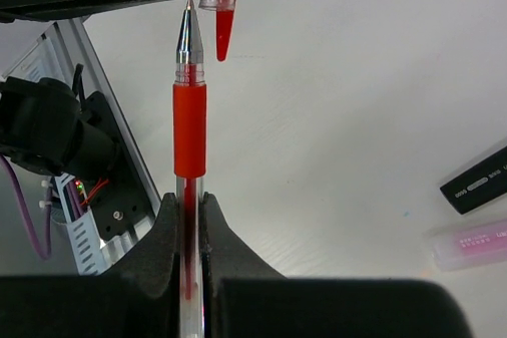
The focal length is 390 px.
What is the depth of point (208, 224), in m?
0.112
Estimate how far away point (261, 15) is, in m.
0.441
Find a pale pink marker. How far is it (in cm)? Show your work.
Pixel: (493, 243)
Opposite edges: (475, 227), (482, 264)
Apparent size = sqrt((482 - 475)^2 + (264 - 227)^2) = 38 px
True size ≈ 2.5 cm
Distance from the camera = focal length * true size / apparent size = 390 * 2.5 / 38 = 25.7 cm
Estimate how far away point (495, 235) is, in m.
0.260
